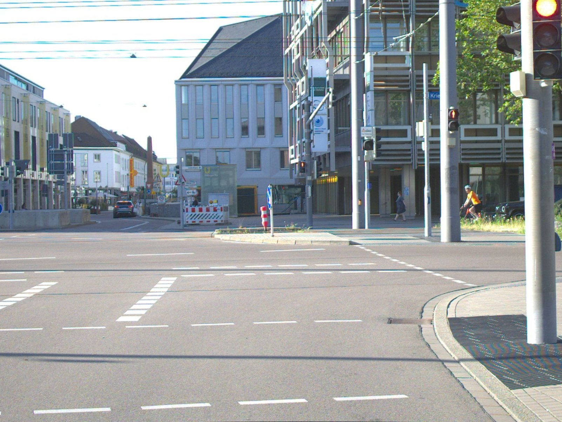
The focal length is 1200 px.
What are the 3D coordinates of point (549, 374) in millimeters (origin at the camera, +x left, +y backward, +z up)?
(-2148, -9584, -1297)

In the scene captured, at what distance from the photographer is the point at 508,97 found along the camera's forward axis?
67.2 metres

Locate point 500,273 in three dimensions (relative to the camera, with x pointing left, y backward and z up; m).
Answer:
(-3.86, -21.13, -1.09)

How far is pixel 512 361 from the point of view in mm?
10480

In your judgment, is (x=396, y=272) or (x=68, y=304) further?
(x=396, y=272)

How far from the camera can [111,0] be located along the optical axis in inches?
1329

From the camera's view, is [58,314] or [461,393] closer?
[461,393]

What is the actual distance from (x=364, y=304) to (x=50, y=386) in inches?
265

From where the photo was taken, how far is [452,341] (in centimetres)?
1194

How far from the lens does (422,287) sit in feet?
59.7

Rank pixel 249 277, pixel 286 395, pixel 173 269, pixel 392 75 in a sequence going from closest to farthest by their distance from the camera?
1. pixel 286 395
2. pixel 249 277
3. pixel 173 269
4. pixel 392 75

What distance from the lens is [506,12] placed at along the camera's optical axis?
186 feet

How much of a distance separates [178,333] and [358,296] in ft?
15.1

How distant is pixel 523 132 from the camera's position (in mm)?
67104

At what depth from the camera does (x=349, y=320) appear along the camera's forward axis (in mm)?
13706

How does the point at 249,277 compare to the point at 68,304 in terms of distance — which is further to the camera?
the point at 249,277

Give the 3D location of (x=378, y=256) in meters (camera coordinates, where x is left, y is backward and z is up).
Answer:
(-2.02, -25.00, -0.94)

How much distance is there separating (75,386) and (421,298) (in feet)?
26.3

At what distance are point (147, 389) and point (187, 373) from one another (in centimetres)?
81

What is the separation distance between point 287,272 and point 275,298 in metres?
4.74

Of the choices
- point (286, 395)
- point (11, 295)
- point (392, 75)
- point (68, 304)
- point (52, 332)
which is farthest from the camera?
point (392, 75)

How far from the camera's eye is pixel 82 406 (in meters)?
8.50

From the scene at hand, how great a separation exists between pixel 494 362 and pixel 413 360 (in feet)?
2.37
